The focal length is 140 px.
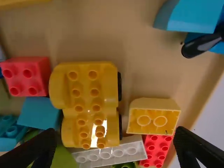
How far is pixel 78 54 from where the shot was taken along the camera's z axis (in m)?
0.127

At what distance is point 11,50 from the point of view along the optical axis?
0.412 feet

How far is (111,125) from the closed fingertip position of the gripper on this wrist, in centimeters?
3.7

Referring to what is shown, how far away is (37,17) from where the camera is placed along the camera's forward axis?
113 millimetres

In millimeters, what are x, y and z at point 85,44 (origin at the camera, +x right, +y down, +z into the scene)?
(-26, -37, 123)

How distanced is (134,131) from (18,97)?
5.07 inches

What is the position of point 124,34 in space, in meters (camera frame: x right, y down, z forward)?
(0.009, -0.044, 0.119)

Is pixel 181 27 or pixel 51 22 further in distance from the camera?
pixel 51 22

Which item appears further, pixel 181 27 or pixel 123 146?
pixel 123 146

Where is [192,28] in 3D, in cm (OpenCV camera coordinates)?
(5.0, -3.7, 8.7)

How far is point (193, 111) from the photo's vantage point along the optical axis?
0.150 m

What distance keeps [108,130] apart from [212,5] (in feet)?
0.399

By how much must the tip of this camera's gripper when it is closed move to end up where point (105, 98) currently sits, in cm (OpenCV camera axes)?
(-0.8, -2.4, 1.8)

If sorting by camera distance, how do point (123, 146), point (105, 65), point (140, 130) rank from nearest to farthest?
point (105, 65), point (140, 130), point (123, 146)

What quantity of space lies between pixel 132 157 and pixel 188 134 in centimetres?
10.5

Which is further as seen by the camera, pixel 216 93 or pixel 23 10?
pixel 216 93

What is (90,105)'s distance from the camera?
122mm

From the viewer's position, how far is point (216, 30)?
0.314 feet

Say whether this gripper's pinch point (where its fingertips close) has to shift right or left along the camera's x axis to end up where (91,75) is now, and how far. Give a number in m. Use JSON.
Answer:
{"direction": "left", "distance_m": 0.020}

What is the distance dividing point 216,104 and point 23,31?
0.685 feet

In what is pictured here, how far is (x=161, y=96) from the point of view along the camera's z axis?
0.478ft

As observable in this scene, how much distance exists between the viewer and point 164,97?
0.146m

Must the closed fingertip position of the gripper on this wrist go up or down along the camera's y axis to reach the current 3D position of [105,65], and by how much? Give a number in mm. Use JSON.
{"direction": "up", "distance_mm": 50}

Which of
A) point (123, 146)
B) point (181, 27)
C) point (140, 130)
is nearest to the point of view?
point (181, 27)

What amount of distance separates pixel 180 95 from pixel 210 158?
9.1cm

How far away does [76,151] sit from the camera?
0.164 m

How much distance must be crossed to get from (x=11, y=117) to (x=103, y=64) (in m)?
0.123
